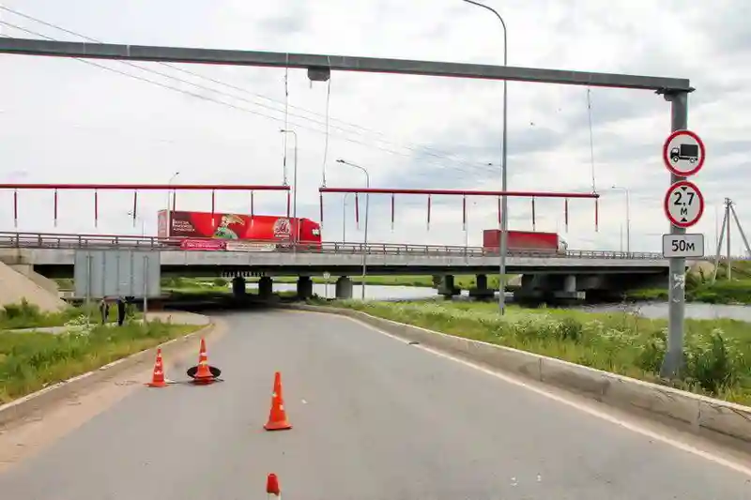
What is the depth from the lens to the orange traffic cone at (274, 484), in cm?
469.5
